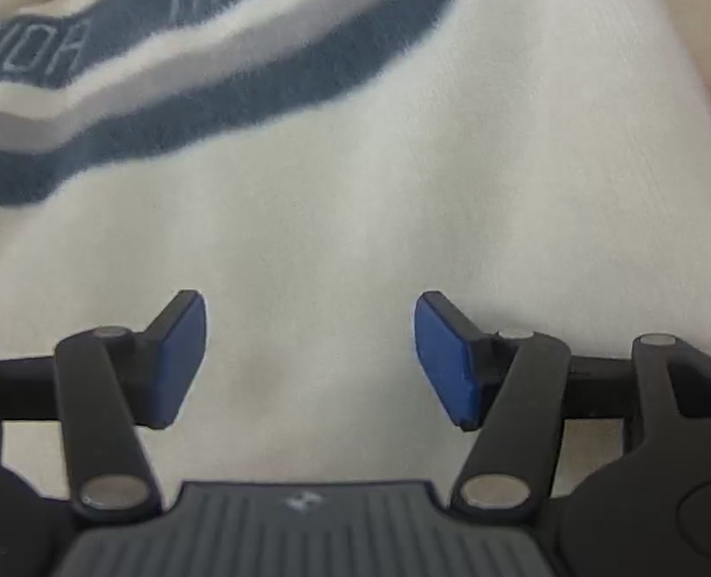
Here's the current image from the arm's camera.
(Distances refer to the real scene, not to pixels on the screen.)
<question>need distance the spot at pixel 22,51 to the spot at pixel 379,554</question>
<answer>Straight line: 37.0 cm.</answer>
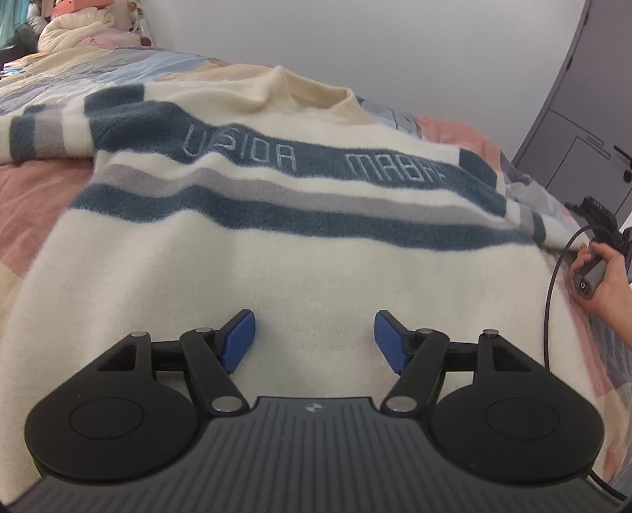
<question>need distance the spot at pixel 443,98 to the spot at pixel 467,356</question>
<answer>Straight line: 167.5 cm.</answer>
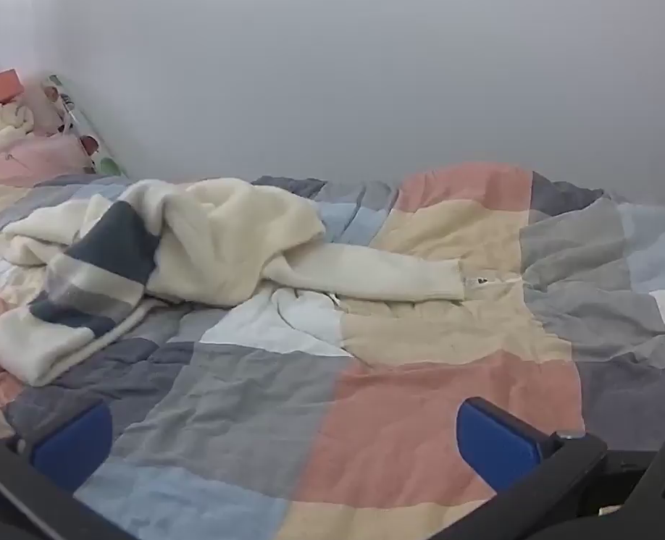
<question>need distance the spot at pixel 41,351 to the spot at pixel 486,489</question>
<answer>Straight line: 44.9 cm.</answer>
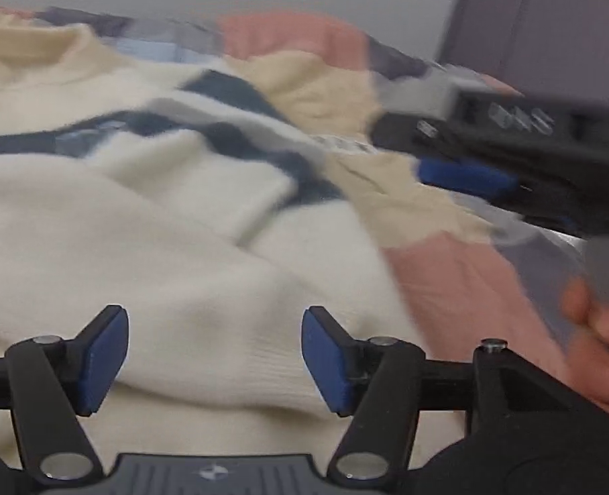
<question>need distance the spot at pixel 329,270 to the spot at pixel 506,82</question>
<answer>Straight line: 139.7 cm.</answer>
